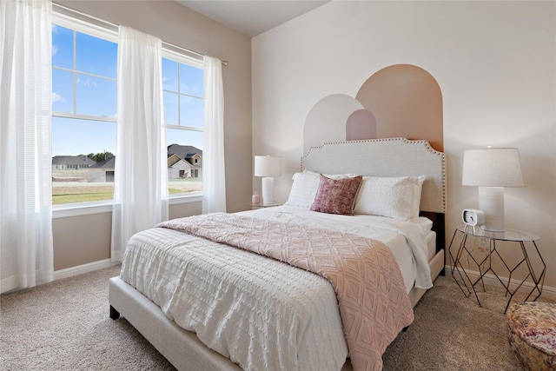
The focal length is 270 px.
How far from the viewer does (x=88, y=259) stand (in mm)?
2781

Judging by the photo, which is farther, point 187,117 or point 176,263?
point 187,117

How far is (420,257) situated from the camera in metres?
1.88

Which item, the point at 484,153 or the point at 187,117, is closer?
the point at 484,153

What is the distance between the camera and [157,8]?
316cm

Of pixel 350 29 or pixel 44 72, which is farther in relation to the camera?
pixel 350 29

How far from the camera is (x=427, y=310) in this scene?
6.52 ft

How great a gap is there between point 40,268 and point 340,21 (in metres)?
3.99

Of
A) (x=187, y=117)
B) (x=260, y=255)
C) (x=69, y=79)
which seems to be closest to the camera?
(x=260, y=255)

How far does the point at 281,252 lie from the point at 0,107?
2.55 metres

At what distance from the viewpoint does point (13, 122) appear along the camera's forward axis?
7.38ft

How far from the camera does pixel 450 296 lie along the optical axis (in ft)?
7.18

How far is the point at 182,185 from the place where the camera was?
3.68 m

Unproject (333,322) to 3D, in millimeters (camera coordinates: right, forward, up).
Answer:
(215, 1069, -534)

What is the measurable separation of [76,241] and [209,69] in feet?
8.39

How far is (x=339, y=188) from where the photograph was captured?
2.58 metres

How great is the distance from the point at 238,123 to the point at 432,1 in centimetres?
269

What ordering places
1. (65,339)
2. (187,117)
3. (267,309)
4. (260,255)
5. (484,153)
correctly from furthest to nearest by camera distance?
(187,117) → (484,153) → (65,339) → (260,255) → (267,309)

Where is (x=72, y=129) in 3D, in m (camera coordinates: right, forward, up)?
(-2.07, 2.77, 0.57)

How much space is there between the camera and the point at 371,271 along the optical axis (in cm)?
133

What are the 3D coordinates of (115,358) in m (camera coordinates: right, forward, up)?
(-0.91, 1.53, -0.96)

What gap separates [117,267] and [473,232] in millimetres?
3336

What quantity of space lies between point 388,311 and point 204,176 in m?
2.90
